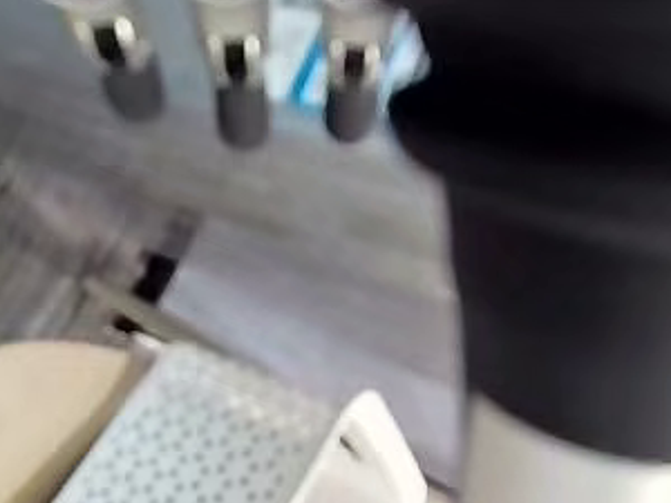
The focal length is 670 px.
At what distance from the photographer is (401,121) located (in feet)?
0.21

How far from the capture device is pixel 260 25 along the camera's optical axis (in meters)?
0.15

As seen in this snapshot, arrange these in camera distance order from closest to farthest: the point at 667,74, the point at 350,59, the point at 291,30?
the point at 667,74 → the point at 350,59 → the point at 291,30

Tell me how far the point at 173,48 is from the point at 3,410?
198 mm

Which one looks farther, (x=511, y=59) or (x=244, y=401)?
(x=244, y=401)

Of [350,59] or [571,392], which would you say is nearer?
[571,392]

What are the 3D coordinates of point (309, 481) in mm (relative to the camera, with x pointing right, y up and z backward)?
(-13, -117, -338)

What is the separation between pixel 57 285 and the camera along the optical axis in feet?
2.74

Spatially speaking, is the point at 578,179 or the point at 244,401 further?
the point at 244,401

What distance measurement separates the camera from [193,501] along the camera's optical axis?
0.34 meters

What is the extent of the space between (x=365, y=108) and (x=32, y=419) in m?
0.28

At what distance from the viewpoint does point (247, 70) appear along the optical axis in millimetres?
155

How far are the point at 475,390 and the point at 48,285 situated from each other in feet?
2.76

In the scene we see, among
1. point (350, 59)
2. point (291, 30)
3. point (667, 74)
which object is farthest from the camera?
point (291, 30)

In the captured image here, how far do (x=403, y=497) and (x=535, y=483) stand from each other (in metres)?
0.51

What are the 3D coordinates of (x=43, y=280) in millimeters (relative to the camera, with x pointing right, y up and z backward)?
(-364, -35, -818)

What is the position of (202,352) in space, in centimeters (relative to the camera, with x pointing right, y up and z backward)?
(-8.0, -5.9, -39.6)

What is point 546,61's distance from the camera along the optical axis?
0.174 feet

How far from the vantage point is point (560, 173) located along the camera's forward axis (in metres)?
0.05

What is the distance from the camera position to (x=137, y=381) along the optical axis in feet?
1.29

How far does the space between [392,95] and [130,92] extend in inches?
4.47

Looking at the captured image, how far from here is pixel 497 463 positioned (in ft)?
0.23
